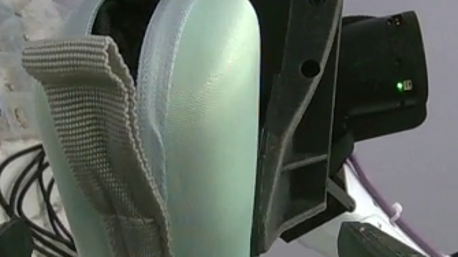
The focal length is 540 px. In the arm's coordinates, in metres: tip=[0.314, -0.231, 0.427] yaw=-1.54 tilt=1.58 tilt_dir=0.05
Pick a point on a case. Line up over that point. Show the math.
Case: at (186, 189)
Going straight down, the gripper lands at: (187, 235)
Offset right in the picture ≈ -0.020 m
Offset up in the picture ≈ -0.002 m
Picture right, in the arm's axes = (cos(yaw), sin(yaw)) = (cos(-1.54), sin(-1.54)) = (0.031, -1.000)
Picture up, in the arm's axes = (-sin(yaw), cos(yaw)) = (1.000, 0.031)
Move = offset right × picture right + offset up × picture up = -0.020 × (0.031, -1.000) + (-0.002) × (1.000, 0.031) = (-0.003, 0.020) m
Goal = tip + move = (0.314, -0.231) + (-0.003, 0.020) = (0.311, -0.211) m
Length of the move = √((-0.003)² + 0.020²) = 0.02022 m
Lined up before moving (within 0.02 m)? 0.02022 ≥ 0.02, so no
